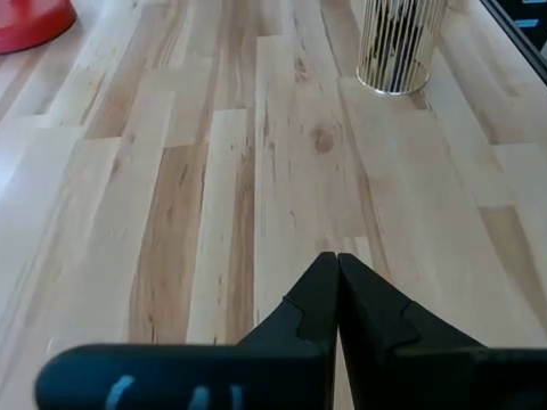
[INFO] the holder near (399, 42) camera depth: 35 centimeters.
[INFO] depth of the surface at (16, 98): 43 centimeters.
[INFO] the surface at (300, 43) vs the surface at (414, 79) nearer: The surface at (414, 79).
[INFO] farther one between the surface at (238, 165) and the surface at (127, 251): The surface at (238, 165).
[INFO] Distance (the holder near (399, 42), the surface at (238, 165)): 19 centimeters.
[INFO] point-to-point distance the surface at (300, 43)–the surface at (6, 66): 36 centimeters.
[INFO] distance camera to the surface at (6, 66): 48 centimeters.
